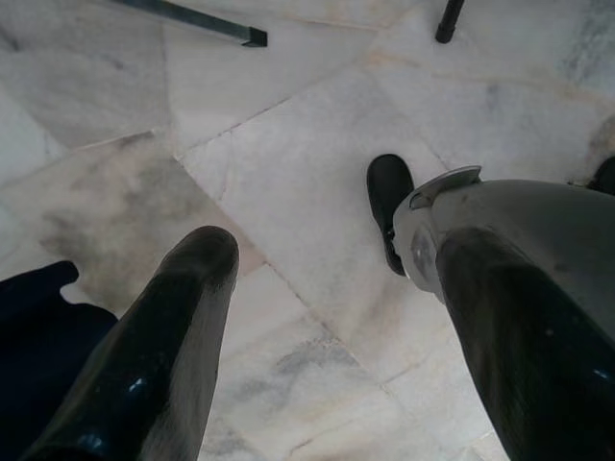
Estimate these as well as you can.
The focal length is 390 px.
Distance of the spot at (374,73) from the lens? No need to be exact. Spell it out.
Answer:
Five hundred sixty-eight millimetres.
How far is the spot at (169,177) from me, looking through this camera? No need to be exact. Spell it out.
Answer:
Six hundred ten millimetres.
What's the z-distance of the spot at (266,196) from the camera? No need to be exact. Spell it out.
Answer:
Six hundred four millimetres.
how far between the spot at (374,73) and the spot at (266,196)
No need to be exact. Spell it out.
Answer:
Two hundred forty-three millimetres.
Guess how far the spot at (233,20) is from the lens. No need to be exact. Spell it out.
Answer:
Five hundred sixty-six millimetres.
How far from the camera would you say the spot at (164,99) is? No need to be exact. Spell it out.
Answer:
Five hundred eighty-one millimetres.
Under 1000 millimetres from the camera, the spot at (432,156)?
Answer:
Yes.
